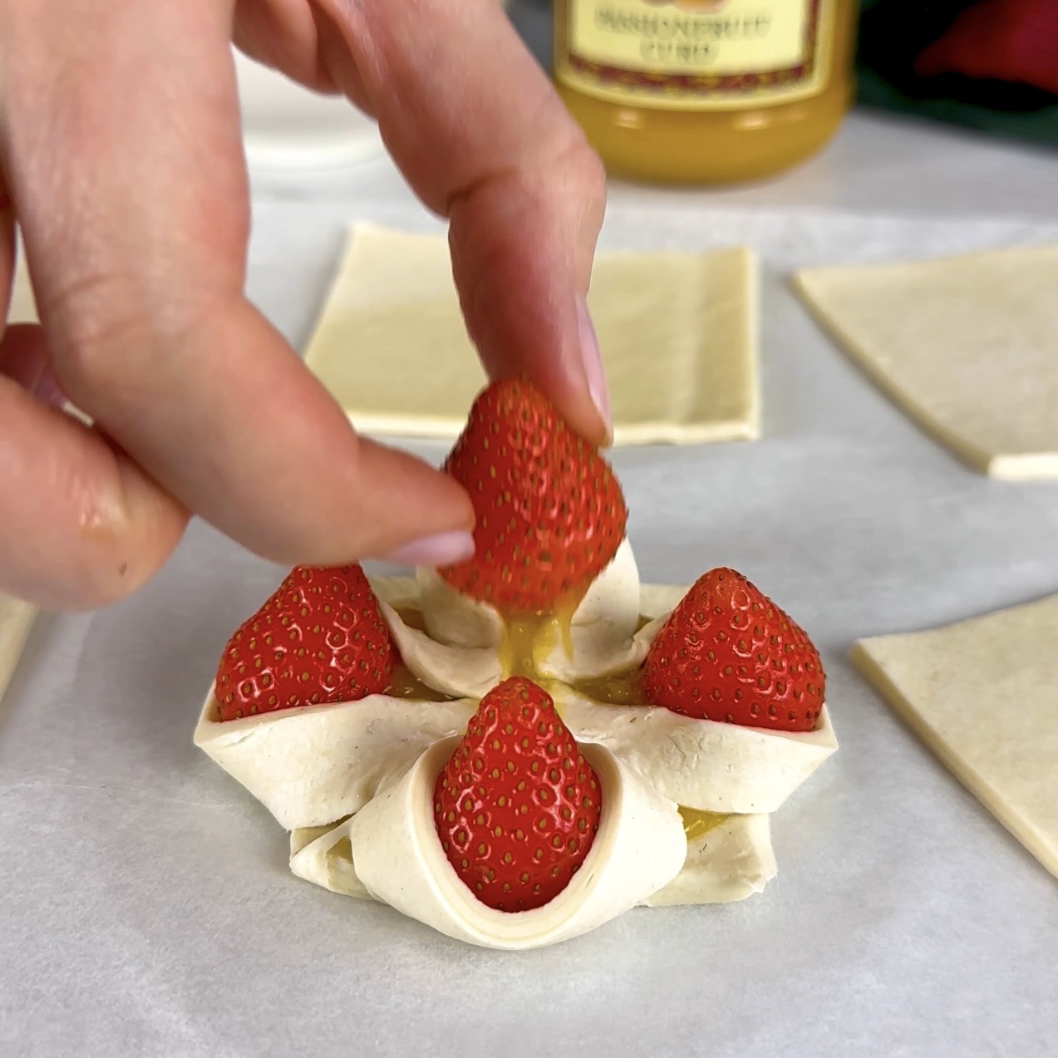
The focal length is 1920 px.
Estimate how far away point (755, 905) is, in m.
0.299
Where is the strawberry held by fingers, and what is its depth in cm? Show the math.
Location: (532, 504)
Endpoints: (514, 379), (549, 609)
Size in pixels = √((549 - 514)² + (609 - 379)²) = 233 px
Physical size ≈ 3.5 cm
Depth = focal length · physical size / size in pixels = 1920 · 3.5 / 233 = 28.8 cm
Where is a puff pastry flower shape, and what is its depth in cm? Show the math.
Location: (523, 710)
Endpoints: (205, 705), (824, 715)
Size in pixels = √((824 - 205)² + (715 - 705)²) = 619 px
Physical size ≈ 9.7 cm
Depth = focal length · physical size / size in pixels = 1920 · 9.7 / 619 = 30.1 cm
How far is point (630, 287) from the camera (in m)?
0.453
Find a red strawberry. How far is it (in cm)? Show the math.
Location: (516, 801)
Endpoints: (514, 909), (519, 676)
Size in pixels = √((519 - 514)² + (909 - 676)²) = 233 px
Physical size ≈ 3.4 cm
Depth = focal length · physical size / size in pixels = 1920 · 3.4 / 233 = 28.0 cm
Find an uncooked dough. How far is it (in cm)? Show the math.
Location: (632, 317)
Endpoints: (315, 333), (756, 349)
Size in pixels = √((756 - 315)² + (349 - 333)²) = 441 px
Physical size ≈ 10.0 cm
Depth = focal length · physical size / size in pixels = 1920 · 10.0 / 441 = 43.5 cm
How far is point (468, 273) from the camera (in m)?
0.309
